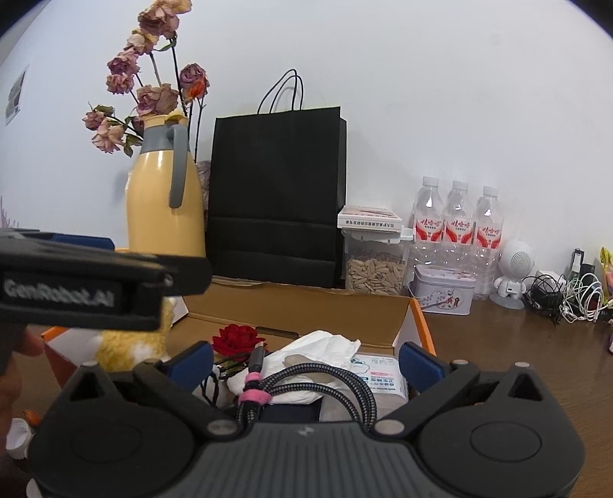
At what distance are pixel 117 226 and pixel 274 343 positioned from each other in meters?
0.726

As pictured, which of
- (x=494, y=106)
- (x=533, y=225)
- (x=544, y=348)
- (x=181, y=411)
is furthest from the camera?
(x=533, y=225)

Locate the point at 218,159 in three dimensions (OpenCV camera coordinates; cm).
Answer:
(-17.0, -22.4, 49.4)

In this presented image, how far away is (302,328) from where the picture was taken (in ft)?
1.171

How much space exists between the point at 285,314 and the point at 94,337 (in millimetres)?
234

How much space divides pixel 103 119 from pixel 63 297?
2.280ft

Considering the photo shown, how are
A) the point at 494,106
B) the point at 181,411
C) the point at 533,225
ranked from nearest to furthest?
1. the point at 181,411
2. the point at 494,106
3. the point at 533,225

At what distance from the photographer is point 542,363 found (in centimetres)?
27.9

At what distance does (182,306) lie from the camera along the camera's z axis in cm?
38.3

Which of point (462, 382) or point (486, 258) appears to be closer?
point (462, 382)

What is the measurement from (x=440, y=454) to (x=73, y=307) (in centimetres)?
10.5

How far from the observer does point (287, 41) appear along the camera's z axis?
0.482m

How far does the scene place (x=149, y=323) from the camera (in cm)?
8.8

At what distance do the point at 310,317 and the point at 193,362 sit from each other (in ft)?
0.810

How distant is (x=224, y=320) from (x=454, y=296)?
36.5cm

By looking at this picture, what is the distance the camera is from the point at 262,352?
211 mm

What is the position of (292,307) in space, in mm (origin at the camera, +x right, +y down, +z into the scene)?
(-18, 38, 351)

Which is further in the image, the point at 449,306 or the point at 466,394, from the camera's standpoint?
the point at 449,306

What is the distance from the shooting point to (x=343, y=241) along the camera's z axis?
1.613ft

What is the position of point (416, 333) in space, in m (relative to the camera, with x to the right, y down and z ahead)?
(0.105, 0.055, 0.257)

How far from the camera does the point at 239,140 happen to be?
1.566 feet

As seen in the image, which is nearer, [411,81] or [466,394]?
[466,394]

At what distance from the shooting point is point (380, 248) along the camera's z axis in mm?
450
